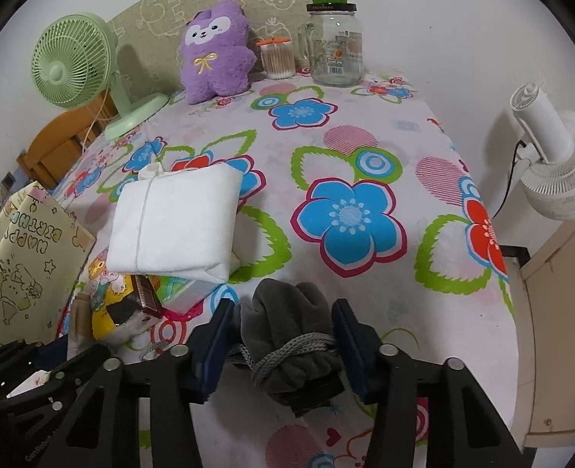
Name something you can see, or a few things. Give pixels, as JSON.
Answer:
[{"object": "glass jar", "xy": [336, 45]}, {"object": "pale yellow cartoon gift bag", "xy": [28, 266]}]

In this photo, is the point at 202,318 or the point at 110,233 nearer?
the point at 202,318

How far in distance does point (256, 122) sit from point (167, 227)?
20.2cm

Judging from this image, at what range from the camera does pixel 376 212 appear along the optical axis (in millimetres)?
160

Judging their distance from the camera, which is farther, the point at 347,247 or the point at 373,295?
the point at 347,247

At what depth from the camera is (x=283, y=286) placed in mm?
109

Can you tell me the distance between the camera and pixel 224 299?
0.109 metres

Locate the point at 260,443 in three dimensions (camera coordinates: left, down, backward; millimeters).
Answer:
(14, 107, -85)

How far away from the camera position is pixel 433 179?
6.79 inches

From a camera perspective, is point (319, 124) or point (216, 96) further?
point (216, 96)

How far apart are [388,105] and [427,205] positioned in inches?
7.16

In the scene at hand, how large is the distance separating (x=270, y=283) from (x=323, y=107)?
0.805ft

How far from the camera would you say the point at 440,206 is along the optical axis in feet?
0.511

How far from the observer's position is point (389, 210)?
0.159 metres

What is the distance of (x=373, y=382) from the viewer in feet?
0.203

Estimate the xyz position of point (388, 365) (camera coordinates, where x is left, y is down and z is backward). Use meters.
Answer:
(-0.034, 0.044, -0.065)

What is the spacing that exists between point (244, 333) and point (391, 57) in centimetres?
52.3

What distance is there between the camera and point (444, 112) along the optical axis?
407 mm
